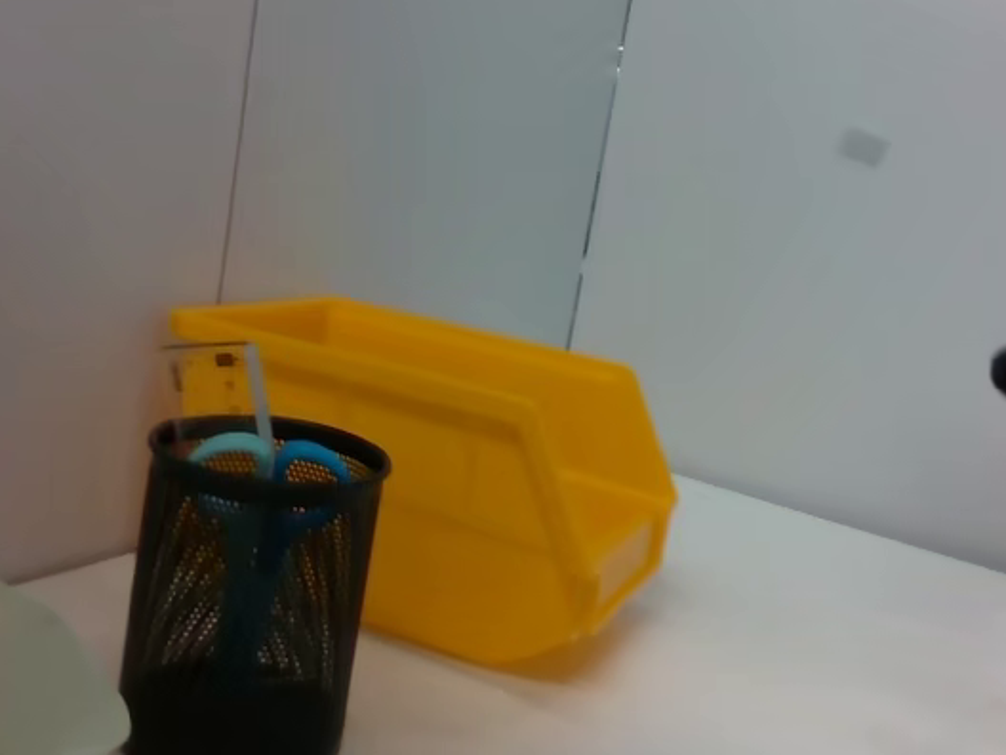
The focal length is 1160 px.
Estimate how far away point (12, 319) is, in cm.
47.8
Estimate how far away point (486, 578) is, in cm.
48.4
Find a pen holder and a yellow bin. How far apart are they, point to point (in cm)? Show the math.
Pen holder: pixel (250, 605), depth ≈ 37.1 cm
Yellow bin: pixel (460, 479), depth ≈ 48.3 cm
Gap across the image ≈ 6.8 cm
Depth gap = 48.3 - 37.1 = 11.2 cm
Total distance = sqrt(gap across the image^2 + depth gap^2) = sqrt(6.8^2 + 11.2^2) = 13.1 cm
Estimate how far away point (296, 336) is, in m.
0.620
